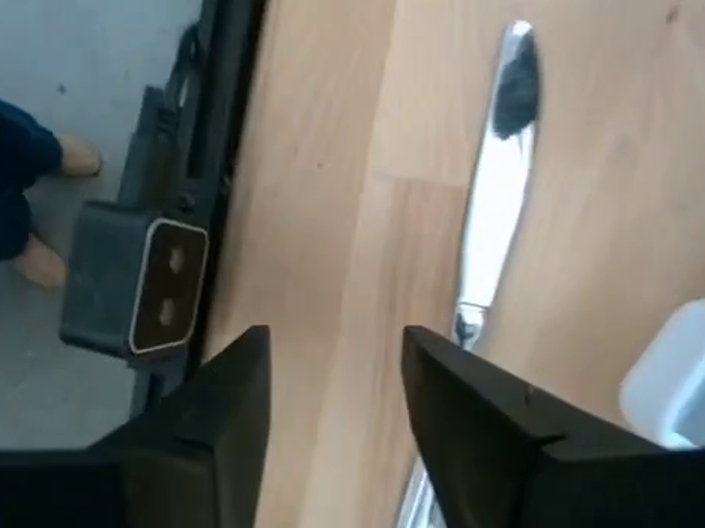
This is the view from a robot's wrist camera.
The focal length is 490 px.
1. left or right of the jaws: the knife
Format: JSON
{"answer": "right"}
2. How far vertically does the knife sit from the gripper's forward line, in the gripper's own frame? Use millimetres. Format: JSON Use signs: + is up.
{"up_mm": 32}
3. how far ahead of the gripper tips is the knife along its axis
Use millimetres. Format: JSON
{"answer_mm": 88}
